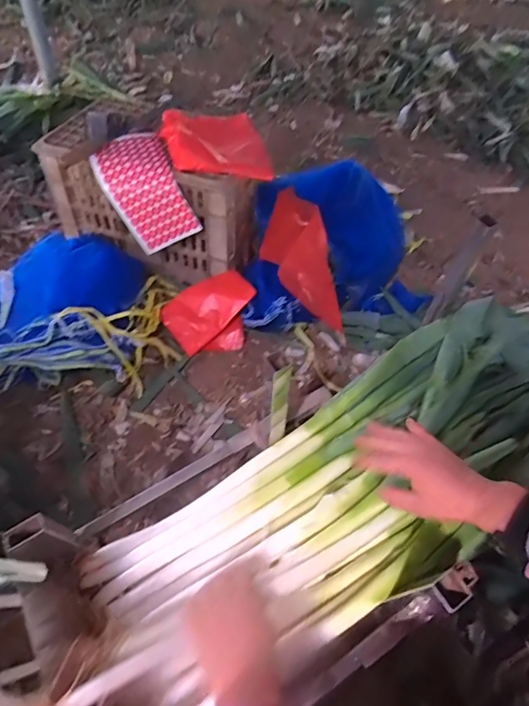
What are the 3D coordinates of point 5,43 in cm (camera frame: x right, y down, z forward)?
(-125.9, -150.6, 209.8)

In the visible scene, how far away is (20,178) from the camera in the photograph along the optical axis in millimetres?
1399

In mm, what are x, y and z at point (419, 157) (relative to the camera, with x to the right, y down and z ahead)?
(626, -788, 1741)

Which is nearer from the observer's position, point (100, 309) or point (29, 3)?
point (100, 309)

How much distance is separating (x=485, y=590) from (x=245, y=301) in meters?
0.74

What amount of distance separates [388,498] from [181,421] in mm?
528

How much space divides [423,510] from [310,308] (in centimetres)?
60.8

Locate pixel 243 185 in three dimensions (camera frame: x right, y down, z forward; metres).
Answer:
(-0.052, -0.414, 1.067)

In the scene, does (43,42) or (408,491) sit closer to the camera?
(408,491)

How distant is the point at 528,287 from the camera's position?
1.27 metres

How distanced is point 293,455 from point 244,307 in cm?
47.2

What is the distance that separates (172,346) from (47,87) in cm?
136.3

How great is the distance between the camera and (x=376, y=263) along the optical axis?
46.93 inches

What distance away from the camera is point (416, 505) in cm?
46.8

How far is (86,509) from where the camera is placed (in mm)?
807

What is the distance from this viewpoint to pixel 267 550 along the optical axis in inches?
21.38

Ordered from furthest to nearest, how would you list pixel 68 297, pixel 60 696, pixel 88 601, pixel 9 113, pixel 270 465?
1. pixel 9 113
2. pixel 68 297
3. pixel 270 465
4. pixel 88 601
5. pixel 60 696

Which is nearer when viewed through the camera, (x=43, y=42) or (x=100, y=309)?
(x=100, y=309)

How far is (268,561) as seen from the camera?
0.54m

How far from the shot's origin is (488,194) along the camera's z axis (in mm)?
1589

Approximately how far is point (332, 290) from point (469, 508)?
25.82 inches

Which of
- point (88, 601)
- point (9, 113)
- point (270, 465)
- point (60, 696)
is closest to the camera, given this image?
point (60, 696)

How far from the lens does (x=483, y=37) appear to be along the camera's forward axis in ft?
6.43
